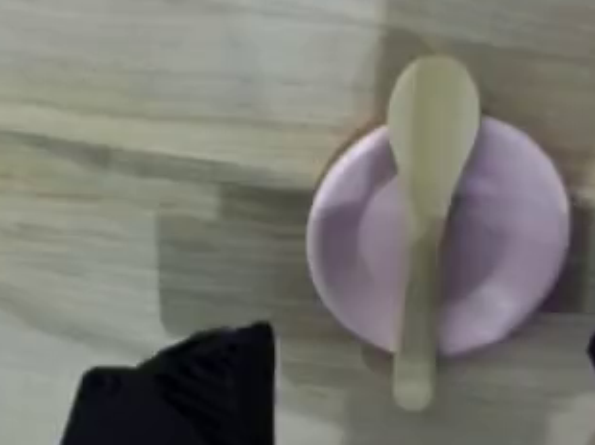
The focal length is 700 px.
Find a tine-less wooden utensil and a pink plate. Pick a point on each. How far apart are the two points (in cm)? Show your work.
Tine-less wooden utensil: at (432, 104), depth: about 19.2 cm
Pink plate: at (505, 238), depth: about 21.4 cm
Gap across the image: about 4.4 cm
Depth gap = 21.4 - 19.2 = 2.2 cm
Total distance = sqrt(gap across the image^2 + depth gap^2) = sqrt(4.4^2 + 2.2^2) = 4.9 cm
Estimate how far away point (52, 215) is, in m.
0.228
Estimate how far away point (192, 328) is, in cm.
24.0
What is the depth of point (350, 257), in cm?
21.9
